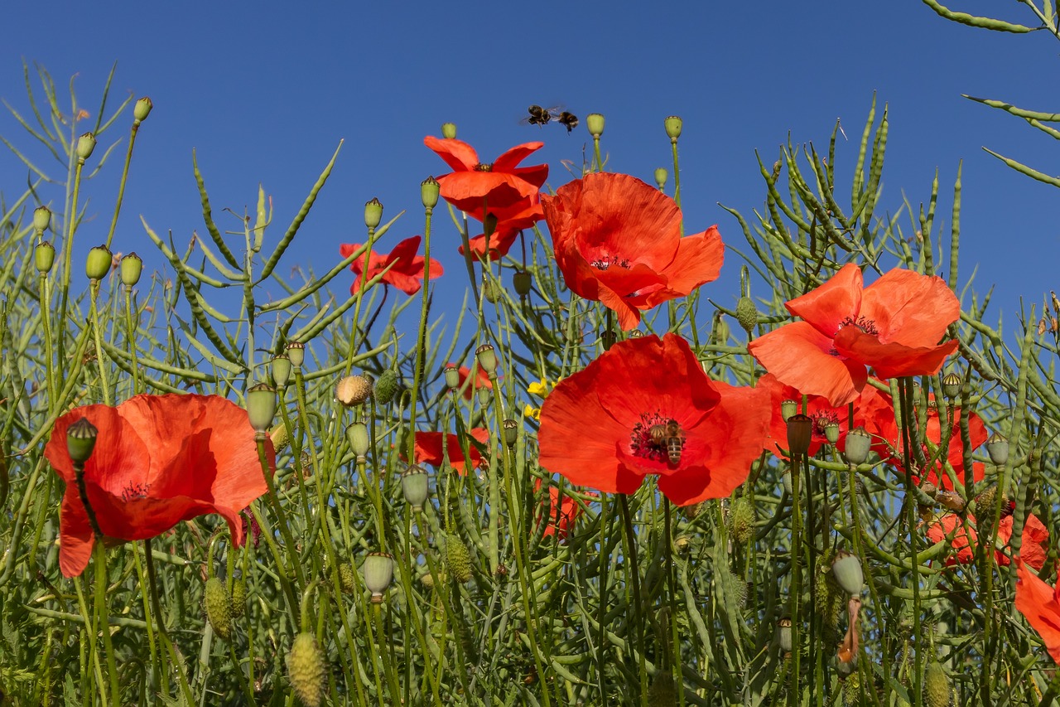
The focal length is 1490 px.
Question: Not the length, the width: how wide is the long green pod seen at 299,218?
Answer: 4 mm.

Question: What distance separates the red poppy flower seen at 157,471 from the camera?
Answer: 482 mm.

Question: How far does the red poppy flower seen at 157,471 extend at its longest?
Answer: 67 mm.

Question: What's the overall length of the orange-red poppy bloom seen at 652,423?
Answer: 74 mm.

